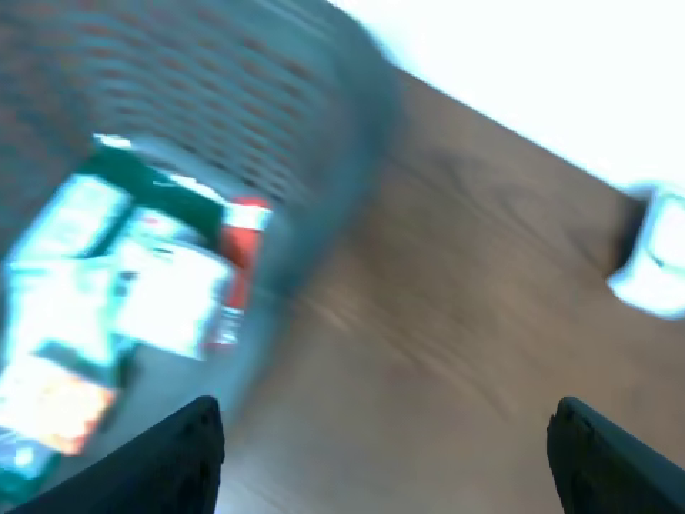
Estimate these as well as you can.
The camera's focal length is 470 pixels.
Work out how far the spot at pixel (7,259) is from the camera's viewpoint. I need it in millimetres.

The spot at pixel (7,259) sits about 443 millimetres away.

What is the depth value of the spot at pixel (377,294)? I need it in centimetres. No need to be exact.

It's about 52 centimetres away.

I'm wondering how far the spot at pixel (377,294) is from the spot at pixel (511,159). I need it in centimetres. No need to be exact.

Roughly 27 centimetres in a straight line.

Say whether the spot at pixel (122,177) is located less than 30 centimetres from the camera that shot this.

no

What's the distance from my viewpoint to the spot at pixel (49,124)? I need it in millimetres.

The camera is 418 millimetres from the spot at pixel (49,124).

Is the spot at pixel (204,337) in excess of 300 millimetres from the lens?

yes

